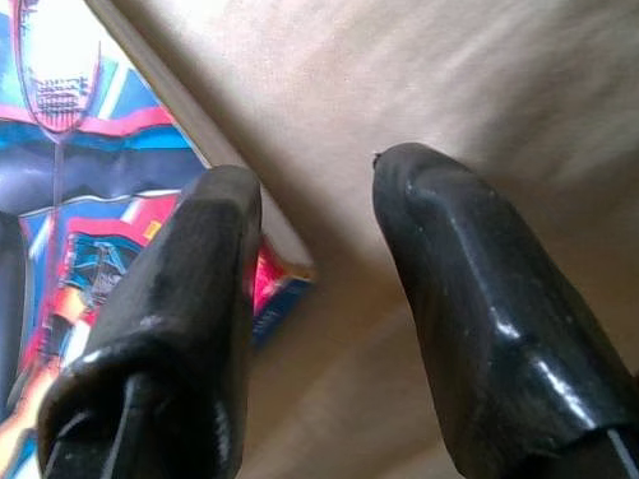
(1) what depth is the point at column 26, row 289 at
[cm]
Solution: 15.3 cm.
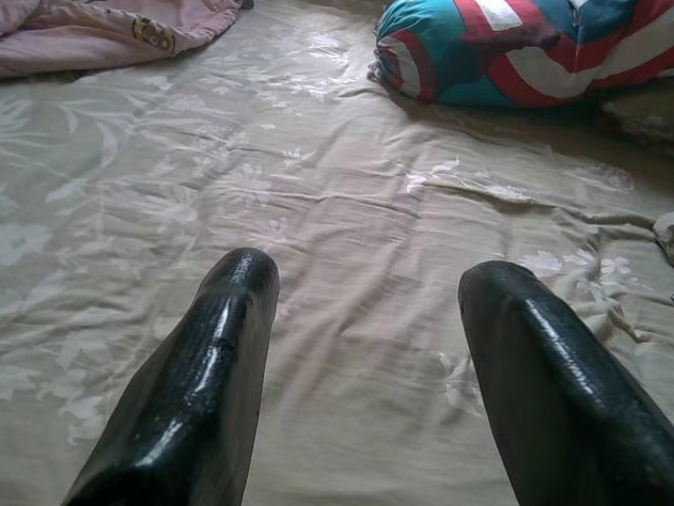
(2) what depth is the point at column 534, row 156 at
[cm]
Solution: 79.2 cm.
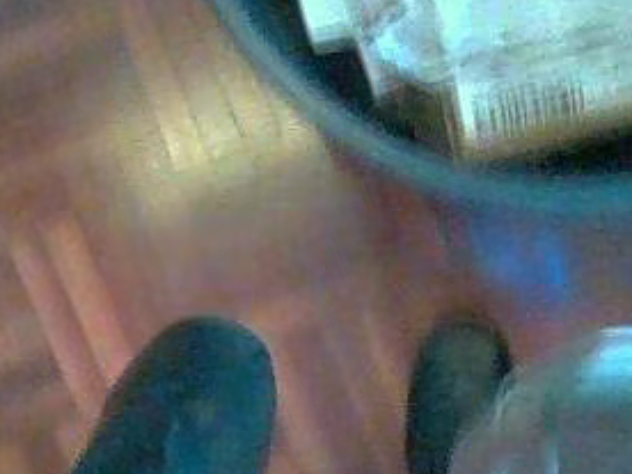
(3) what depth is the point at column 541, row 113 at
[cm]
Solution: 44.7 cm.
